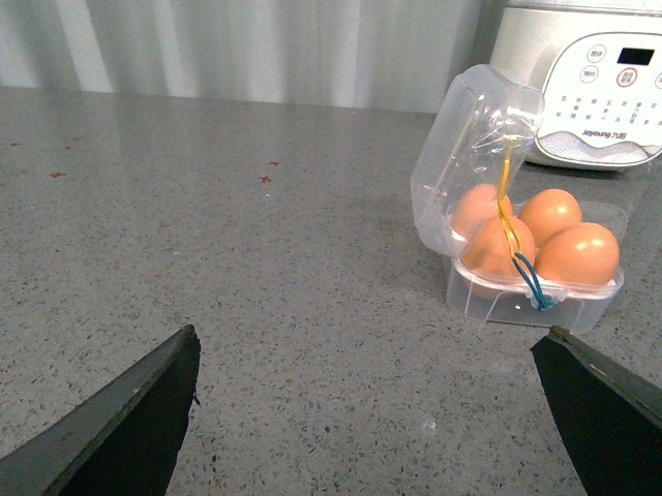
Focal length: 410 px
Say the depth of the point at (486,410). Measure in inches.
The distance between the lens and the point at (486,410) is 8.0 inches.
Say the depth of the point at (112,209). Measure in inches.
The distance between the lens and the point at (112,209) is 14.2 inches.
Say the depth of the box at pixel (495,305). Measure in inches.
The distance between the lens and the box at pixel (495,305) is 9.8 inches.
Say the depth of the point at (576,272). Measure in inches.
The distance between the lens and the point at (576,272) is 9.4 inches.
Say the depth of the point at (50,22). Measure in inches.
The distance between the lens and the point at (50,22) is 26.7 inches.
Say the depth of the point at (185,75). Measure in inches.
The distance between the lens and the point at (185,75) is 28.2 inches.
